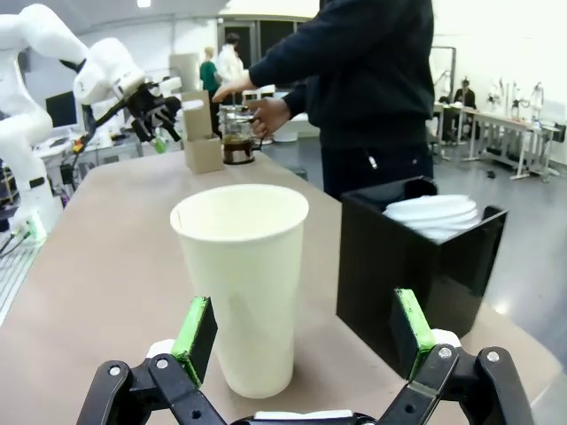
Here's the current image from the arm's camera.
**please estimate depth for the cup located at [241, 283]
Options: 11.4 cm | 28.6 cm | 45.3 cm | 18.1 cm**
18.1 cm

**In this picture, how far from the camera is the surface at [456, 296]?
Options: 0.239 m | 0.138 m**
0.239 m

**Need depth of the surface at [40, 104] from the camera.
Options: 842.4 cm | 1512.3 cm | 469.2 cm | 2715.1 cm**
469.2 cm

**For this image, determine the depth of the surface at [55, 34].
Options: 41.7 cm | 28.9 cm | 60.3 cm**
60.3 cm

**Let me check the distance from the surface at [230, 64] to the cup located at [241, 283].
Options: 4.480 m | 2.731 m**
4.480 m

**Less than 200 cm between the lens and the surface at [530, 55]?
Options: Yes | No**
No

